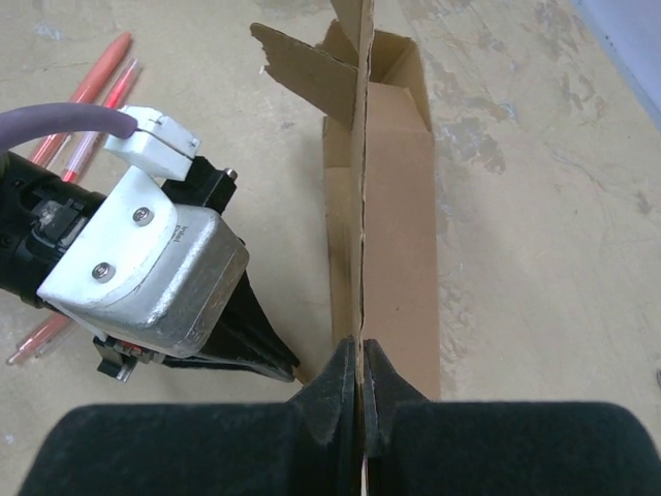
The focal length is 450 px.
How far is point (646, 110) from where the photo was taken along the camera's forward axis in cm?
43.6

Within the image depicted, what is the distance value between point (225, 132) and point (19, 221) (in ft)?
0.644

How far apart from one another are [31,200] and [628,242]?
17.89 inches

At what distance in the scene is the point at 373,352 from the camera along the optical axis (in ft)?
0.397

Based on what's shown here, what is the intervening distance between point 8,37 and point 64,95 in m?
0.061

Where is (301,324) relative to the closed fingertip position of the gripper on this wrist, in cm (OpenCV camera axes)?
(-3.1, 2.1, 19.8)

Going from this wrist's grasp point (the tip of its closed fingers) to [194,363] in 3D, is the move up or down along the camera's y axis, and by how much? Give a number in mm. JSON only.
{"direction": "down", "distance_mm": 29}

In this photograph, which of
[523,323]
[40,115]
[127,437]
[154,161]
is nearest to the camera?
[127,437]

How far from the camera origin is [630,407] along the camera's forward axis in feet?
1.204

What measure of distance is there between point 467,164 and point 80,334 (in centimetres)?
33.1

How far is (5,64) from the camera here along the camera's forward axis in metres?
0.353

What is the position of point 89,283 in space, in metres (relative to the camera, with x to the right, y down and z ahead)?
(-0.067, 0.010, 0.131)

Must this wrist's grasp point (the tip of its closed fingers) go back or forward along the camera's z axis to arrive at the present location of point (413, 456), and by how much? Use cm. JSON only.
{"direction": "back", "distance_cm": 11.4}

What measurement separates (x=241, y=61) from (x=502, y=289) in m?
0.292

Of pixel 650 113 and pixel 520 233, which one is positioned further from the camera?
pixel 650 113

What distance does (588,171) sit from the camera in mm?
409

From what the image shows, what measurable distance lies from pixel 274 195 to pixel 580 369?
0.298 meters

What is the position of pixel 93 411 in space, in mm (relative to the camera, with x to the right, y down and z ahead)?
(-18, 13, 36)

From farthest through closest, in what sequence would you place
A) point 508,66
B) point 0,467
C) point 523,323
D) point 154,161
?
point 508,66 → point 523,323 → point 0,467 → point 154,161

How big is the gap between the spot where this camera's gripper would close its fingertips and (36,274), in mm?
144

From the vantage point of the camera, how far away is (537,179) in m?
0.399

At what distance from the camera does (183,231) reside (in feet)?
0.446

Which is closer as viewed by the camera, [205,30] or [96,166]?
[96,166]

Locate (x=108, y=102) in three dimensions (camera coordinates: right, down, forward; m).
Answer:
(-0.167, -0.110, 0.352)

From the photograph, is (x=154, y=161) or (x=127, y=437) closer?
(x=127, y=437)

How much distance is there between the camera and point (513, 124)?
0.407 m

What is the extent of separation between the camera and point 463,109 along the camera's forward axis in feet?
1.321
